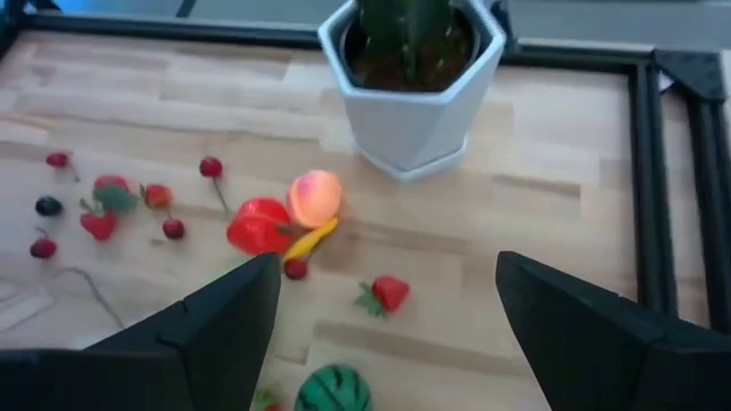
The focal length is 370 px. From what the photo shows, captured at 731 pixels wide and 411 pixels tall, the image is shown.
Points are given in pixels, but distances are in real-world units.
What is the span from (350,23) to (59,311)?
418 mm

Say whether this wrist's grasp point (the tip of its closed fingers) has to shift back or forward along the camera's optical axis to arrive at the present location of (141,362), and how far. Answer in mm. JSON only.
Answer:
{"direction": "back", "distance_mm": 61}

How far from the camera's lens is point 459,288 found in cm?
35.0

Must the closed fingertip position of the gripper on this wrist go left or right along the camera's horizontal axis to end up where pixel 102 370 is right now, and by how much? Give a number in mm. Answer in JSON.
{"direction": "left", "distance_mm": 40}

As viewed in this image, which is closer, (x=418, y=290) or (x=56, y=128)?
(x=418, y=290)

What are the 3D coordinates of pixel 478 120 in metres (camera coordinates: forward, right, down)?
(0.414, 0.127, -0.091)

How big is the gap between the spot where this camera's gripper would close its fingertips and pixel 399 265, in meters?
0.262

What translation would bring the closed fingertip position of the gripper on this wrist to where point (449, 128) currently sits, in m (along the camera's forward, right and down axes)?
(0.201, 0.061, -0.080)

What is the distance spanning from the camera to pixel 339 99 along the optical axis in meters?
0.448

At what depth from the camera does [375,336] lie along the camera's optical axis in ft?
1.130

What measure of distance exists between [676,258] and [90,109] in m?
0.691

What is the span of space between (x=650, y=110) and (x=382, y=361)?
1.219 ft

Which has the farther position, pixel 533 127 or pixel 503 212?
pixel 533 127

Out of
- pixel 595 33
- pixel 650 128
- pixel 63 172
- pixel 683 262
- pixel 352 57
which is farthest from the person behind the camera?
pixel 595 33

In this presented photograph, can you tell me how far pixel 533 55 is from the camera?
0.420 m

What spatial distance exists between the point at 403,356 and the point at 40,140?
1.749 feet

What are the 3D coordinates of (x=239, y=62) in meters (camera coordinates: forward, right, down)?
(0.490, -0.164, -0.185)

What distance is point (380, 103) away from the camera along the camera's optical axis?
27.4 cm

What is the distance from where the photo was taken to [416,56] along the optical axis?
0.916ft

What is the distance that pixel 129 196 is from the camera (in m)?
0.424

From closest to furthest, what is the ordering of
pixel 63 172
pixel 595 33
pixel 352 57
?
1. pixel 352 57
2. pixel 63 172
3. pixel 595 33

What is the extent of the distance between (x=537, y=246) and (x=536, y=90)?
0.182 meters

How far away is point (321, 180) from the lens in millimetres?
366

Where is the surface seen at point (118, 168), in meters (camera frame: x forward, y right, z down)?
(0.452, -0.300, -0.041)

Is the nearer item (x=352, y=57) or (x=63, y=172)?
(x=352, y=57)

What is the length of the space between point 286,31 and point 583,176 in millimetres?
394

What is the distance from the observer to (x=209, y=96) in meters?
0.475
